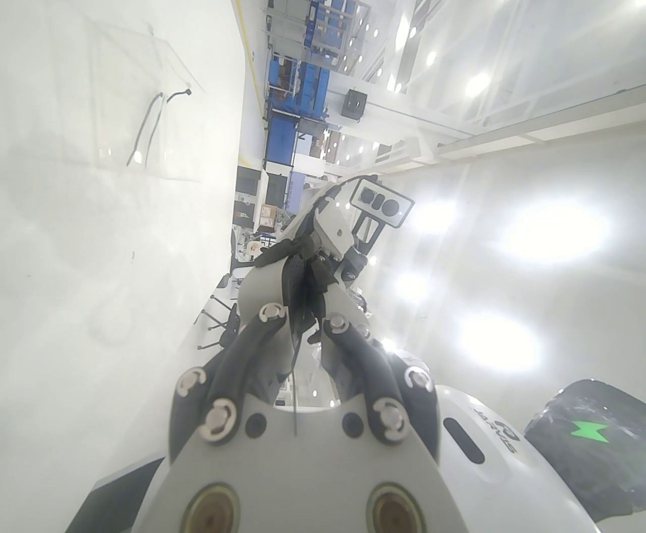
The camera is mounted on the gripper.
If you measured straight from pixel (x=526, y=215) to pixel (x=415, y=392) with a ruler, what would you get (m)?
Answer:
4.77 m
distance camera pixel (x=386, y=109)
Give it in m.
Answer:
4.87 m
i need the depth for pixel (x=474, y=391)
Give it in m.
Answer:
3.67 m
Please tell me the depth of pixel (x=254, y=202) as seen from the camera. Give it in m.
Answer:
2.15 m
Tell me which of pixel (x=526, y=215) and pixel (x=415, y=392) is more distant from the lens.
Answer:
Pixel (x=526, y=215)
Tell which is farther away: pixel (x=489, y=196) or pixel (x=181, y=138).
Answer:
Pixel (x=489, y=196)
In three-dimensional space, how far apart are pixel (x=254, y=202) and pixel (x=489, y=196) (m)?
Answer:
4.14 m
